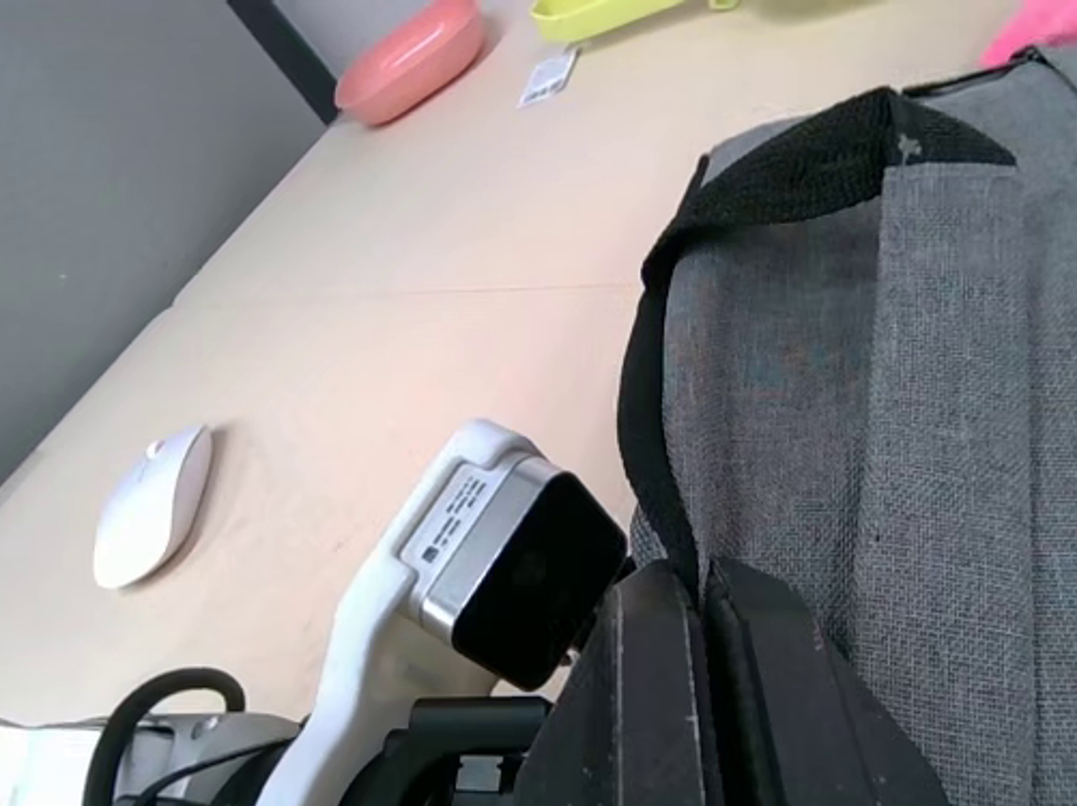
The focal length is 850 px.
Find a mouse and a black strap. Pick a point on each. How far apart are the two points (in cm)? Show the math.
Mouse: at (153, 504), depth ≈ 45.2 cm
Black strap: at (822, 166), depth ≈ 13.6 cm
Difference in the image plane ≈ 28.4 cm
Depth difference = 45.2 - 13.6 = 31.6 cm
Distance = √(difference in the image plane² + depth difference²) = √(28.4² + 31.6²) = 42.5 cm
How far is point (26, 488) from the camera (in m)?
0.60
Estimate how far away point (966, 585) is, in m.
0.10
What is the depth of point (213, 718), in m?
0.19
